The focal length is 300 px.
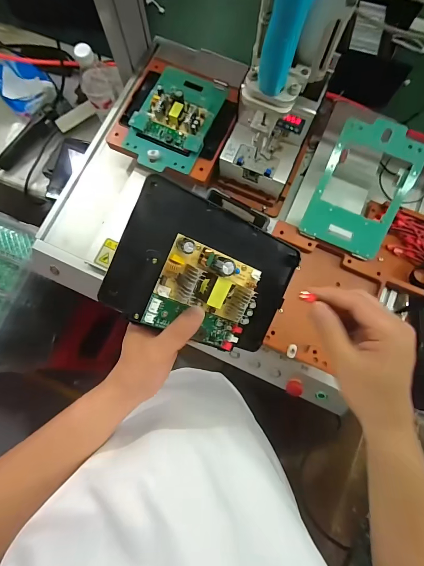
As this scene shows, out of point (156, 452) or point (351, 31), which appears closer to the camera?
point (156, 452)

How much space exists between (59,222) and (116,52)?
0.34 metres

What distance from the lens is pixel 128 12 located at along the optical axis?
54.3 cm

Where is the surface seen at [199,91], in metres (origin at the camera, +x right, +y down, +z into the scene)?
(-0.023, -0.352, 0.552)

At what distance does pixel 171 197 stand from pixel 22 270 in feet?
1.86

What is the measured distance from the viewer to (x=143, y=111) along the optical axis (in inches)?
20.95

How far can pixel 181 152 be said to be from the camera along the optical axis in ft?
1.71

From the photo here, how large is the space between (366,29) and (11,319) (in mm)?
1060

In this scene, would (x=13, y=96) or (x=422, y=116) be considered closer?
(x=422, y=116)

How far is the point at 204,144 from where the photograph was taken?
1.749 ft

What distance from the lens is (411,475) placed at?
10.83 inches

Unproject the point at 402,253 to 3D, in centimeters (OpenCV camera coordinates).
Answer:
(34.3, -5.3, 54.0)

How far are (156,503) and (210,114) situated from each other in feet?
1.84

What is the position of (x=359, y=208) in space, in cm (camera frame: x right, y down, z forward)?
(27.0, -13.7, 55.1)

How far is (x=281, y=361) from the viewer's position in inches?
20.93

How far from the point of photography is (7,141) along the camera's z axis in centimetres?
74.1

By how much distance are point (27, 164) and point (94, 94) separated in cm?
25.5

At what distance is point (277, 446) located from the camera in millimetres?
938

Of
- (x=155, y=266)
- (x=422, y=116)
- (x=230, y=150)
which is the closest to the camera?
(x=155, y=266)

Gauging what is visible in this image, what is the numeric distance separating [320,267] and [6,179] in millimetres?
766

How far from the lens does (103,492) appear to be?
0.26 m

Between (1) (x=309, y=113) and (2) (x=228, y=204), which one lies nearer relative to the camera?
(1) (x=309, y=113)

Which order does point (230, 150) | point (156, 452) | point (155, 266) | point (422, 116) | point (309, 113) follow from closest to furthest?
point (155, 266) → point (156, 452) → point (309, 113) → point (230, 150) → point (422, 116)
